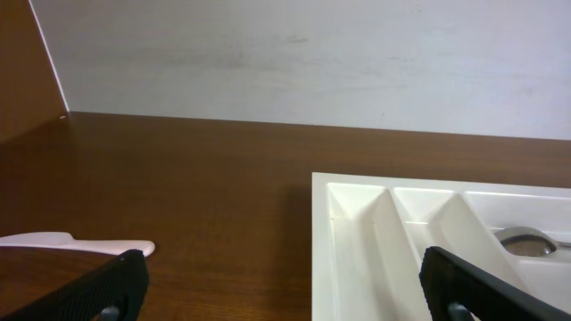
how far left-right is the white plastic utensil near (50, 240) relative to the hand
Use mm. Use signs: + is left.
264
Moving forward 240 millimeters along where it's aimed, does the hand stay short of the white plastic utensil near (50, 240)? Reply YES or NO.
NO
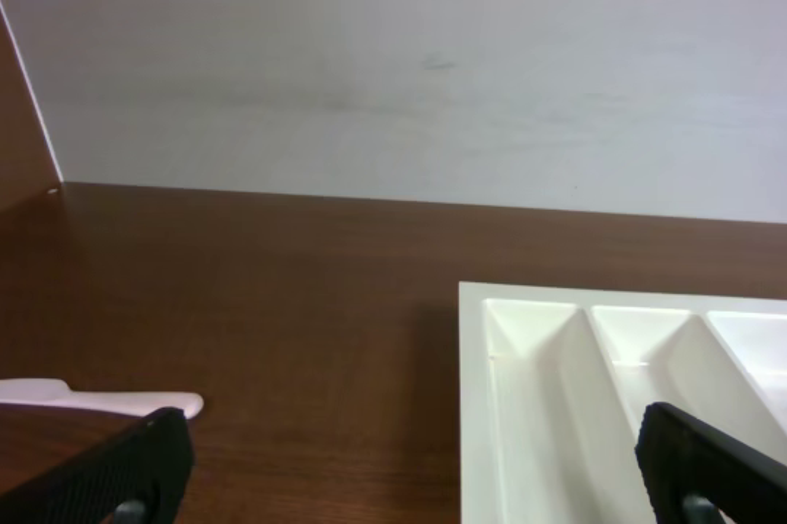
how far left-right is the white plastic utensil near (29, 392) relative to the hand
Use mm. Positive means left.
266
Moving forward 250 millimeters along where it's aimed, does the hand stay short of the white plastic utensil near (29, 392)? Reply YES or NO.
NO
